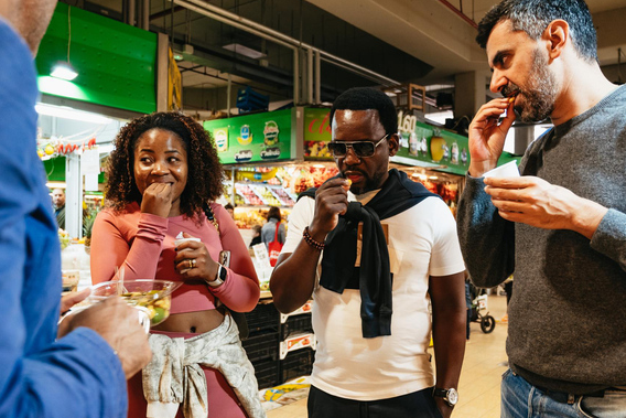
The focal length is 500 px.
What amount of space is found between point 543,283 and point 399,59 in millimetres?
11976

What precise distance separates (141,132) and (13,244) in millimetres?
1592

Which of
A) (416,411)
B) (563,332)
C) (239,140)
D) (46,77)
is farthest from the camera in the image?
(239,140)

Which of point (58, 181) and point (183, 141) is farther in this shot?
point (58, 181)

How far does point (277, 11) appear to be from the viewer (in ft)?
32.9

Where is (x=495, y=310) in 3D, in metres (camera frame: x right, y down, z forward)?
(3.73, 2.08, 10.20)

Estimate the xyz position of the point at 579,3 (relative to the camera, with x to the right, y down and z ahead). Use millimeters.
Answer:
(780, -600, 1490)

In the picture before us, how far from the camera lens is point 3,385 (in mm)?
535

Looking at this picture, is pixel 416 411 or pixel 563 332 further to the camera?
pixel 416 411

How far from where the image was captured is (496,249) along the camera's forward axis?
5.57ft

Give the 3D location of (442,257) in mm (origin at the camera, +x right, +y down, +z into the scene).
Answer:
(483, 182, 1869)

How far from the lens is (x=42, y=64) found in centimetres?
454

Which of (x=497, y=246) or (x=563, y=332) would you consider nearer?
(x=563, y=332)

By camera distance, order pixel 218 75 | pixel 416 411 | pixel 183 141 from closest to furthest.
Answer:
1. pixel 416 411
2. pixel 183 141
3. pixel 218 75

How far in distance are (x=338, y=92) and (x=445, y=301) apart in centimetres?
1232

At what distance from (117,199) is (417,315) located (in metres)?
1.32

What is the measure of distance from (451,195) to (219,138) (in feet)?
20.7

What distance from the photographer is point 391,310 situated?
1.75 m

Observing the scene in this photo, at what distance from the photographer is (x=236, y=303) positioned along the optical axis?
1952 millimetres

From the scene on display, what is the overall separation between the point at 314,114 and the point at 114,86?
388 cm

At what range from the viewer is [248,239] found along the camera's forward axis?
901 centimetres

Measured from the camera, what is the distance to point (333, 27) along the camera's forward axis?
10794mm

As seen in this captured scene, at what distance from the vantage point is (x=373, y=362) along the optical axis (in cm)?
173
